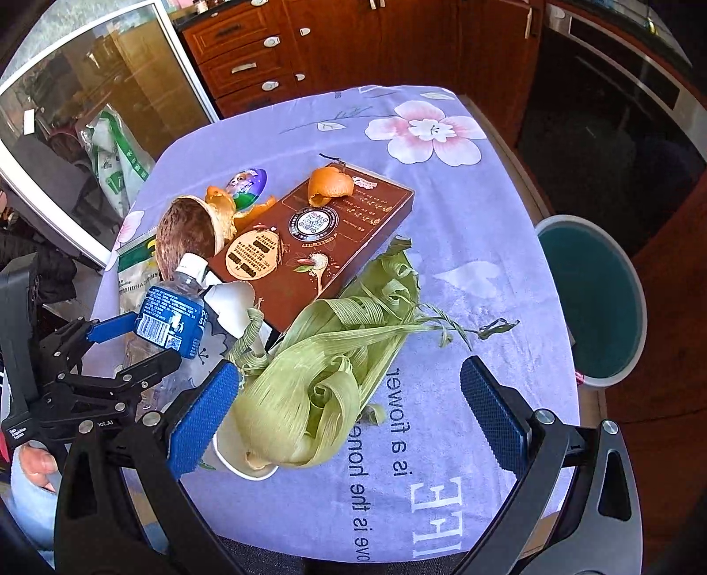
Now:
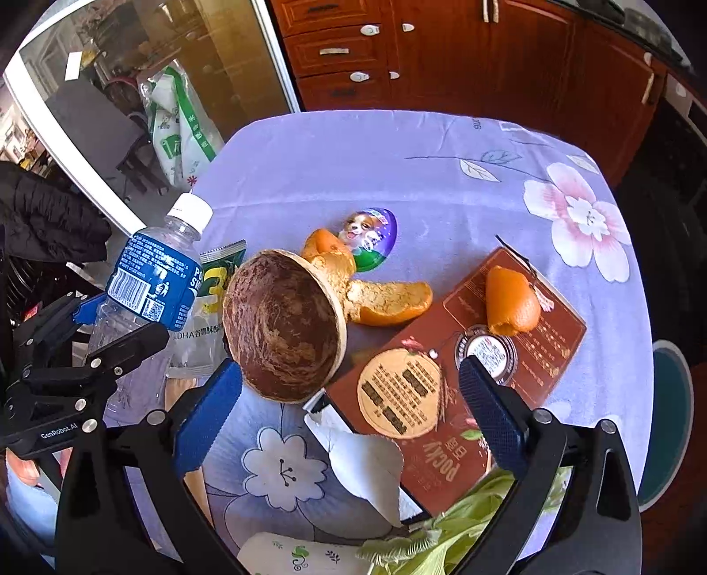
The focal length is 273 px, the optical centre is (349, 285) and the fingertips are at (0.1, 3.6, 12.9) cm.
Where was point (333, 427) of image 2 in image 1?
[212, 284]
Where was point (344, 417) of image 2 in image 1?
[217, 275]
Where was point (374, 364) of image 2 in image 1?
[236, 242]
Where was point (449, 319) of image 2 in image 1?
[285, 208]
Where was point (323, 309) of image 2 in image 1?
[212, 227]
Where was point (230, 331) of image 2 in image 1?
[162, 265]
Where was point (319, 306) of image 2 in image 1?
[210, 227]
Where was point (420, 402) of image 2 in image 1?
[264, 256]
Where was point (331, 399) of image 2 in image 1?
[210, 267]
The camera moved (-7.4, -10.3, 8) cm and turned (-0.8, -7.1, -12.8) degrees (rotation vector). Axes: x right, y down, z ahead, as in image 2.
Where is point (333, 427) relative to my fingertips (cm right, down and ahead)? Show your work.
Match in image 1: (212, 284)
Lens distortion: too large to triangulate
Depth by eye ≈ 13.4 cm
Right of the camera ≈ -0.9 cm
Down from the camera ≈ 7.8 cm
Offset = (right, down, depth) - fingertips = (-0.9, 7.8, 13.4) - (0.1, 3.6, 12.9) = (-1.0, 4.2, 0.5) cm
Between the fingers? no
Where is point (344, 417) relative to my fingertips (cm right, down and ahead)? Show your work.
Match in image 1: (217, 275)
Lens distortion: too large to triangulate
Depth by eye ≈ 13.5 cm
Right of the camera ≈ -0.3 cm
Down from the camera ≈ 7.2 cm
Offset = (right, down, depth) - fingertips = (-0.3, 7.2, 13.5) - (0.1, 3.6, 12.9) = (-0.4, 3.6, 0.6) cm
Between the fingers? no
